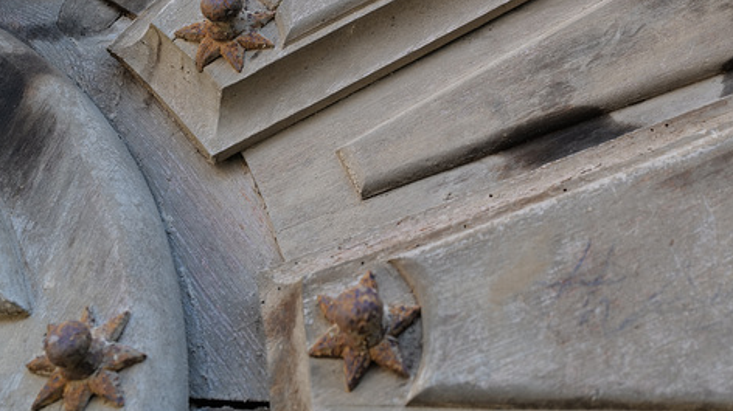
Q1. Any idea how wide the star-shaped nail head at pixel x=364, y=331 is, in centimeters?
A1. ~4.8 cm.

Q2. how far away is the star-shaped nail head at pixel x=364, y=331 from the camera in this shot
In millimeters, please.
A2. ~762 mm.

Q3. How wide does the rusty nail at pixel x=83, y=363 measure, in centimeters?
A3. ~5.6 cm.

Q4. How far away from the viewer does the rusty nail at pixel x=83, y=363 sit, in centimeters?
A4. ~76.0 cm.

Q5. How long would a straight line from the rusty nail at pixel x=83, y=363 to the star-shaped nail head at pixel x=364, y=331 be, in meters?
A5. ~0.119 m.

